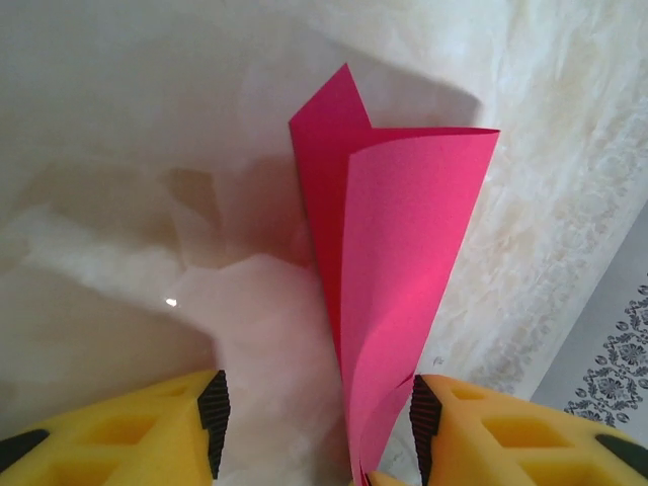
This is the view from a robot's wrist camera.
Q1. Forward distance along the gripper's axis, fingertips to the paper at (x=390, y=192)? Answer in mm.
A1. roughly 27 mm

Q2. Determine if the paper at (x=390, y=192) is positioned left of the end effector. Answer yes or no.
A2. no

